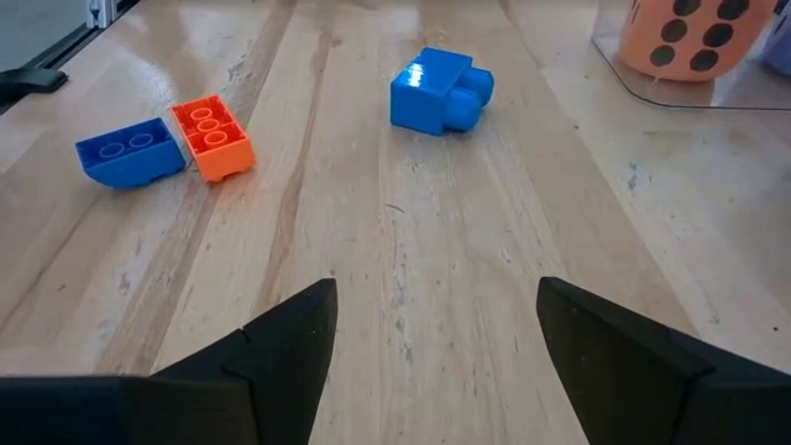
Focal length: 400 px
**Question:** So, is the blue brick @ column 130, row 156 currently right of my fingers? Yes or no?
**Answer:** No.

**Question:** For alignment with the gripper, which side of the frame should the orange brick @ column 218, row 141 be shifted toward?
**Answer:** right

**Question:** Based on this camera view, which vertical direction (down or up) decreases the gripper's distance from the orange brick @ column 218, row 141?
**Answer:** up

